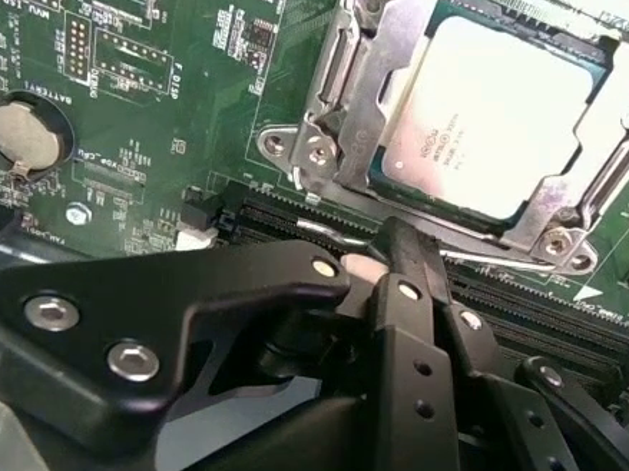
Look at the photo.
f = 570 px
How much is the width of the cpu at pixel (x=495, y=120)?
4.4 centimetres
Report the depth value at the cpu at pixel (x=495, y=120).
13.7 centimetres
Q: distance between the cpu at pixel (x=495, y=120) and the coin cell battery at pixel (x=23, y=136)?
12.8 centimetres
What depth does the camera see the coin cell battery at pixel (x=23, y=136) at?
15.6 centimetres
